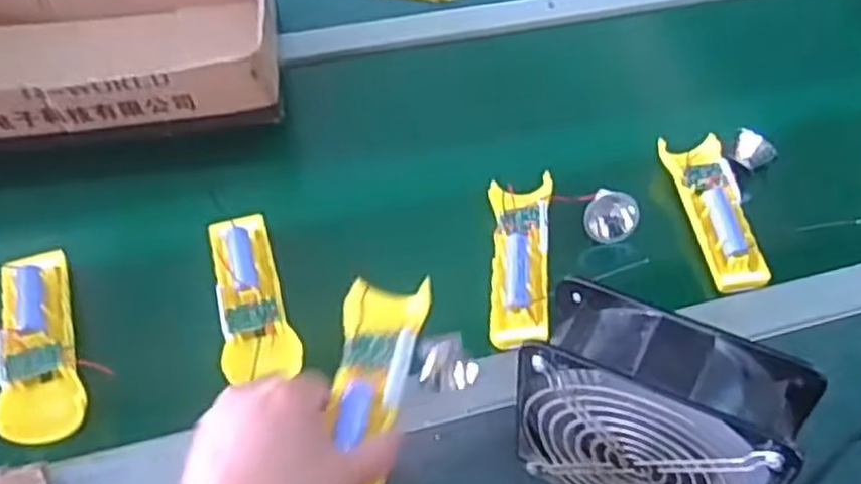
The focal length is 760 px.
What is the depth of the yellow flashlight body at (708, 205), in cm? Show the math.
Endpoints: (664, 141), (730, 295)
Physical span ≈ 13.8 cm
Span in the image = √((730 - 664)² + (295 - 141)²) = 168 px
Depth = focal length · physical span / span in the image = 760 · 13.8 / 168 = 62.4 cm
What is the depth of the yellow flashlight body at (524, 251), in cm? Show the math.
Endpoints: (513, 189), (515, 349)
Physical span ≈ 12.3 cm
Span in the image = √((515 - 513)² + (349 - 189)²) = 160 px
Depth = focal length · physical span / span in the image = 760 · 12.3 / 160 = 58.4 cm
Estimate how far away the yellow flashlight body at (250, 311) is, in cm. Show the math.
Endpoints: (234, 218), (266, 379)
Physical span ≈ 12.1 cm
Span in the image = √((266 - 234)² + (379 - 218)²) = 164 px
Depth = focal length · physical span / span in the image = 760 · 12.1 / 164 = 56.1 cm
